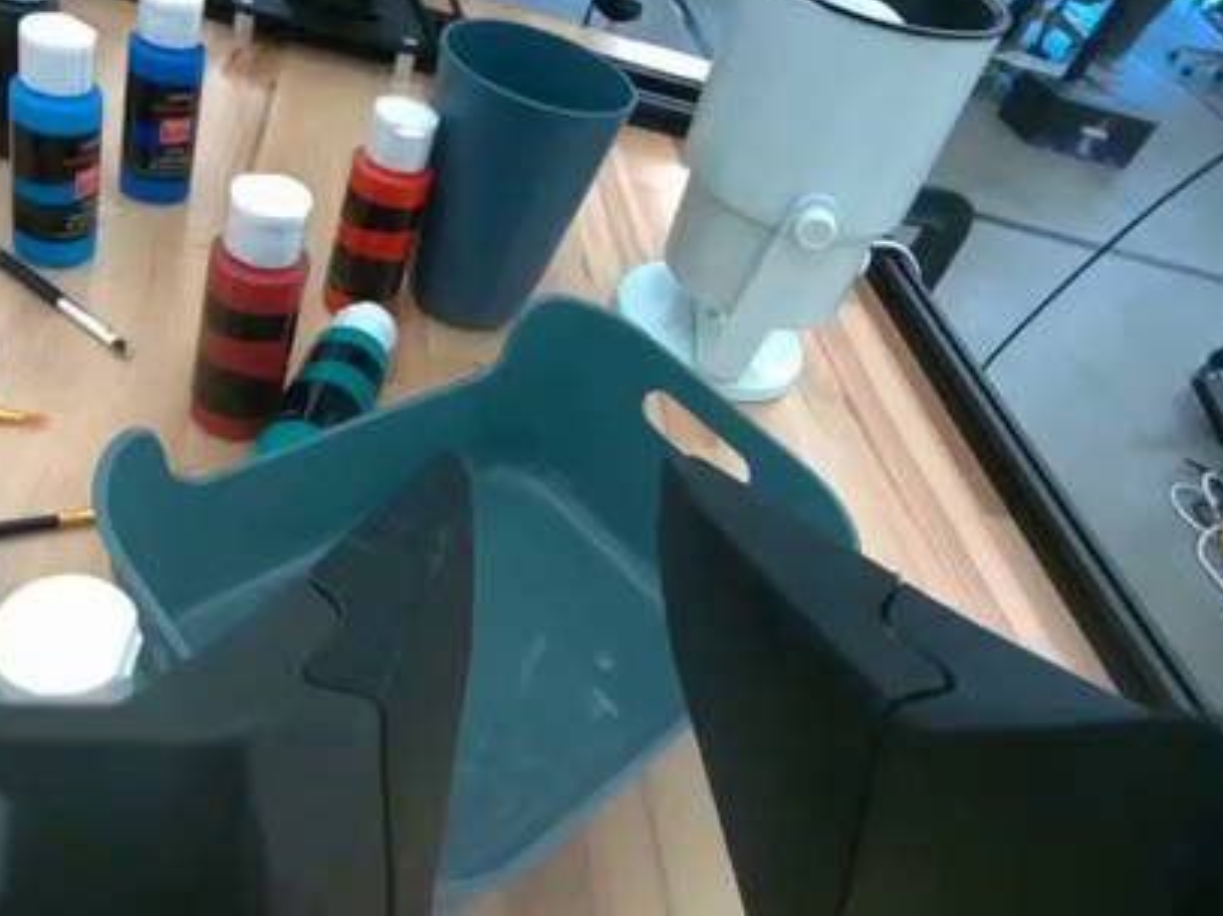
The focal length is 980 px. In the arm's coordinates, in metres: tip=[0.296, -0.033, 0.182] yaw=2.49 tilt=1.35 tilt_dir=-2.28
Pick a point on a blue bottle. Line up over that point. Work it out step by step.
Blue bottle: pixel (52, 91)
Spot straight below the gripper: below the picture
Error right in the picture ≈ -0.158 m
Error up in the picture ≈ 0.282 m
Picture right, in the arm's axes = (cos(yaw), sin(yaw)) = (cos(2.49), sin(2.49)) = (-0.795, 0.606)
Picture up, in the arm's axes = (-sin(yaw), cos(yaw)) = (-0.606, -0.795)
Move = error right × picture right + error up × picture up = -0.158 × (-0.795, 0.606) + 0.282 × (-0.606, -0.795) = (-0.045, -0.320) m
New position = tip + move = (0.296, -0.033) + (-0.045, -0.320) = (0.251, -0.353) m
Distance to move = √((-0.045)² + (-0.320)²) = 0.323 m
Lined up already (within 0.02 m)? 0.323 ≥ 0.02, so no
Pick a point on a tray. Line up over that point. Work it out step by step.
Tray: pixel (573, 709)
Spot straight below the gripper: below the picture
Error right in the picture ≈ 0.070 m
Error up in the picture ≈ 0.125 m
Picture right, in the arm's axes = (cos(yaw), sin(yaw)) = (cos(2.49), sin(2.49)) = (-0.795, 0.606)
Picture up, in the arm's axes = (-sin(yaw), cos(yaw)) = (-0.606, -0.795)
Move = error right × picture right + error up × picture up = 0.070 × (-0.795, 0.606) + 0.125 × (-0.606, -0.795) = (-0.131, -0.057) m
New position = tip + move = (0.296, -0.033) + (-0.131, -0.057) = (0.165, -0.090) m
Distance to move = √((-0.131)² + (-0.057)²) = 0.143 m
Lined up already (within 0.02 m)? 0.143 ≥ 0.02, so no
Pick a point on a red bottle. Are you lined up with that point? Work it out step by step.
Red bottle: pixel (260, 263)
Spot straight below the gripper: below the picture
Error right in the picture ≈ -0.063 m
Error up in the picture ≈ 0.210 m
Picture right, in the arm's axes = (cos(yaw), sin(yaw)) = (cos(2.49), sin(2.49)) = (-0.795, 0.606)
Picture up, in the arm's axes = (-sin(yaw), cos(yaw)) = (-0.606, -0.795)
Move = error right × picture right + error up × picture up = -0.063 × (-0.795, 0.606) + 0.210 × (-0.606, -0.795) = (-0.077, -0.205) m
New position = tip + move = (0.296, -0.033) + (-0.077, -0.205) = (0.219, -0.238) m
Distance to move = √((-0.077)² + (-0.205)²) = 0.219 m
Lined up (within 0.02 m)? 0.219 ≥ 0.02, so no
